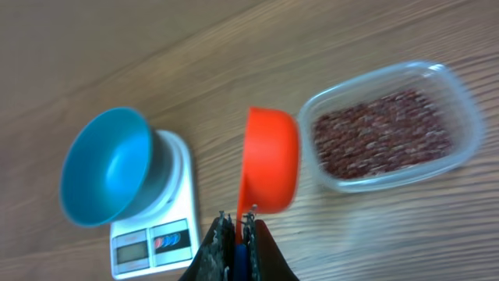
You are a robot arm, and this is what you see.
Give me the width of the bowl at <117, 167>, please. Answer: 16.7 centimetres
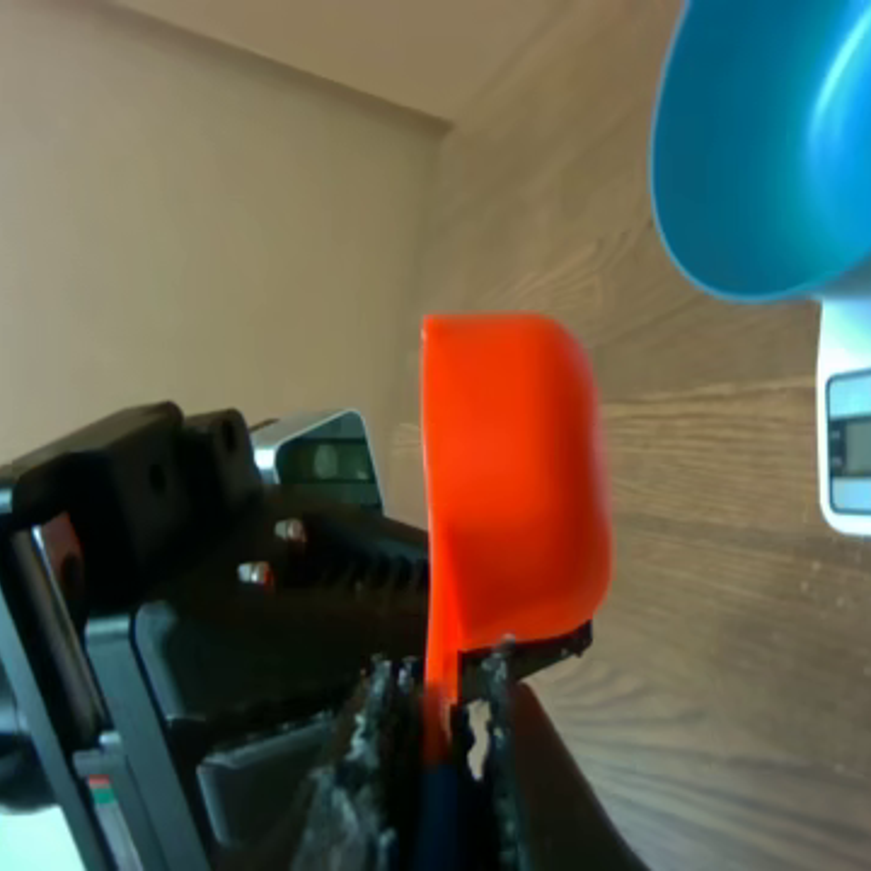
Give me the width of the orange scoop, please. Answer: 2.6 centimetres
